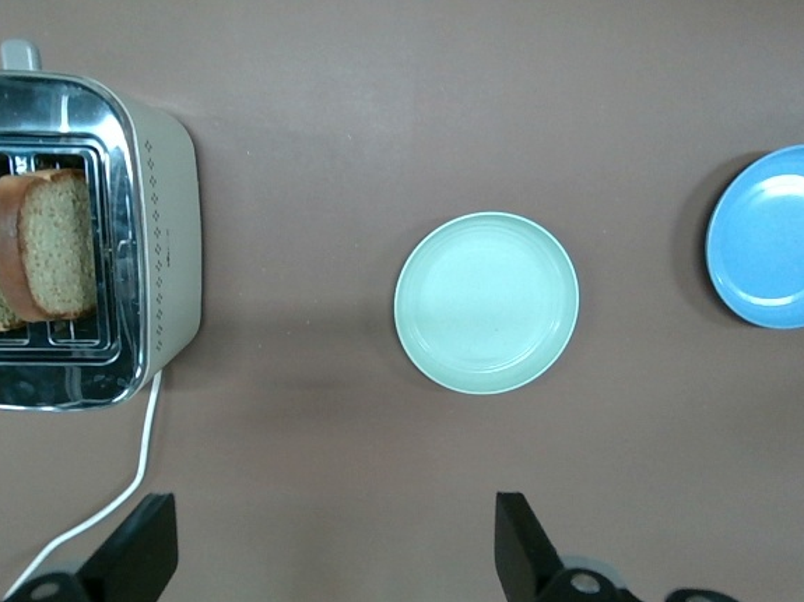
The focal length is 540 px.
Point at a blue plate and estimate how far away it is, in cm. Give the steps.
Pixel: (761, 238)
Opposite edges: (760, 159), (760, 324)
Size in the image = 324 - 159 = 165 px
True size ≈ 17.9 cm
Depth = focal length · true size / size in the image = 540 · 17.9 / 165 = 58.6 cm
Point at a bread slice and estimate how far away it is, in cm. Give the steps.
Pixel: (42, 243)
Opposite edges: (36, 172), (48, 318)
Size in the image = √((48 - 36)² + (318 - 172)²) = 146 px
True size ≈ 9.9 cm
Depth = focal length · true size / size in the image = 540 · 9.9 / 146 = 36.6 cm
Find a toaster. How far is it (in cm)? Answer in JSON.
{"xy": [18, 119], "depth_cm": 36.7}
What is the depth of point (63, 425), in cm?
60.4
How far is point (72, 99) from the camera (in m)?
0.367
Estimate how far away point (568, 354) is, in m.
0.614
